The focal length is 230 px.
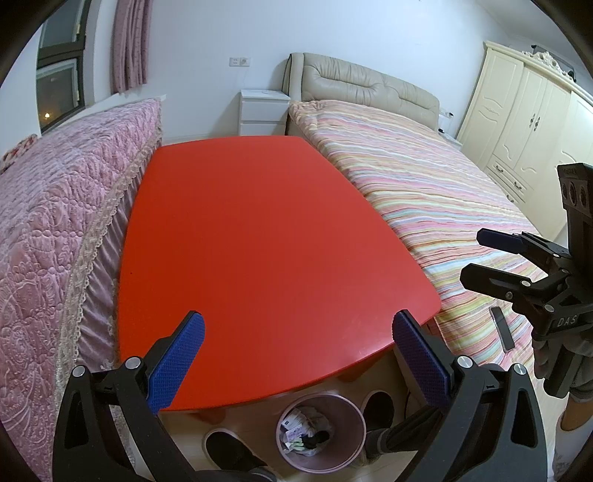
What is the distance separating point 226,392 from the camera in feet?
0.706

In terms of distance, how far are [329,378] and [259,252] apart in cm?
22.1

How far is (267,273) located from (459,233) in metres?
0.667

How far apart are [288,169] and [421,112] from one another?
80.77 inches

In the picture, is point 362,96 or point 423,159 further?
point 362,96

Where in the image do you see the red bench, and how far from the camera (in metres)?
[267,237], 0.393 metres

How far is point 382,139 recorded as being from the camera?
1.177 m

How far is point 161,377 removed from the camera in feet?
0.212

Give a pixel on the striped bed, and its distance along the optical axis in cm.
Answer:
[426,193], 78.2 cm

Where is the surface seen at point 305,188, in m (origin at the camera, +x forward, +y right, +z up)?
(0.521, 0.015, 0.149)

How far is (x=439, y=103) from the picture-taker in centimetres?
176.1

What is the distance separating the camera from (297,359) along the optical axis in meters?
0.260

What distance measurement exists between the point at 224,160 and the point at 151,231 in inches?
12.08

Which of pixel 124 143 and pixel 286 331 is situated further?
pixel 124 143

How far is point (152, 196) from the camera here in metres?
0.421

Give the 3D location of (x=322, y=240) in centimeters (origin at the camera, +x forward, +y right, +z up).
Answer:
(41.1, 4.2, 2.0)

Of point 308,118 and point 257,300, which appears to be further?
point 308,118

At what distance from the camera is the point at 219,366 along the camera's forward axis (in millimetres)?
236

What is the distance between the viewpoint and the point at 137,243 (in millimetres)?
330
